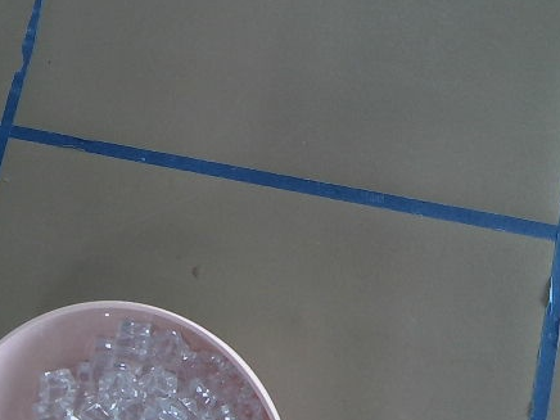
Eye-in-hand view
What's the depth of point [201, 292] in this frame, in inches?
Estimated at 16.3 in.
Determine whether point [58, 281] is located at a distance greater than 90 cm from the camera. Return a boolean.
false
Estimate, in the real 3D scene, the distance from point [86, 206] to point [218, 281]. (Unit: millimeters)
Around 114 mm.
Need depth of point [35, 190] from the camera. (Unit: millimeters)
Point [35, 190] sits about 440 mm away.
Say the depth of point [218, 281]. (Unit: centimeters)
Depth: 41.4 cm.
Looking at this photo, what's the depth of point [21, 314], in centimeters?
43.1 cm or so.
